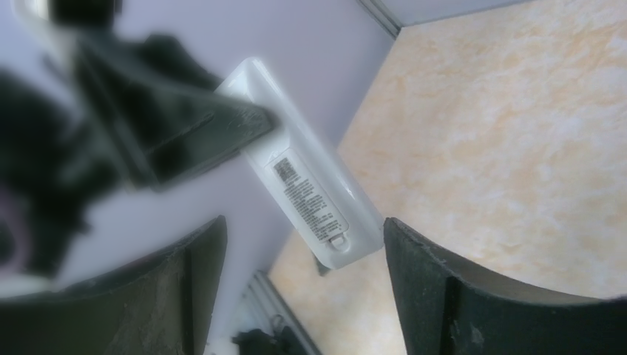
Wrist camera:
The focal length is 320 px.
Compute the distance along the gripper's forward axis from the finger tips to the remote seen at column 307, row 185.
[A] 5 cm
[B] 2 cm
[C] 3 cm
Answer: [C]
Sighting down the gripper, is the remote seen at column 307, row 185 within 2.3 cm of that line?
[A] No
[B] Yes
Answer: [B]
